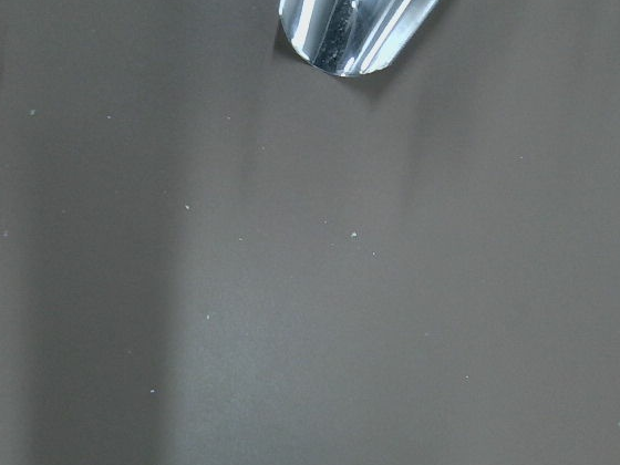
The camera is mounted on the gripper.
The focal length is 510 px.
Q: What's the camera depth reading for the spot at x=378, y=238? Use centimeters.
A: approx. 32.0 centimeters
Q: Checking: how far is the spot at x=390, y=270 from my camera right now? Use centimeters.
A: approx. 32.3 centimeters
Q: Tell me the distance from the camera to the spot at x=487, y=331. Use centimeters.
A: approx. 33.3 centimeters
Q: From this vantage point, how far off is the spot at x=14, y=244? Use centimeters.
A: approx. 30.1 centimeters
